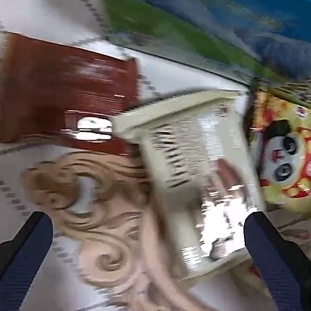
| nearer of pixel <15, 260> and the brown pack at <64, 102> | pixel <15, 260> |
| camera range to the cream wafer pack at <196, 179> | 15 cm |
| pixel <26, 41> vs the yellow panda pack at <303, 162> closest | pixel <26, 41> |
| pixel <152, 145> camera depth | 15 cm |
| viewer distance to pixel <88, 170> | 14 cm |
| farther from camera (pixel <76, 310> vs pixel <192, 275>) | pixel <192, 275> |
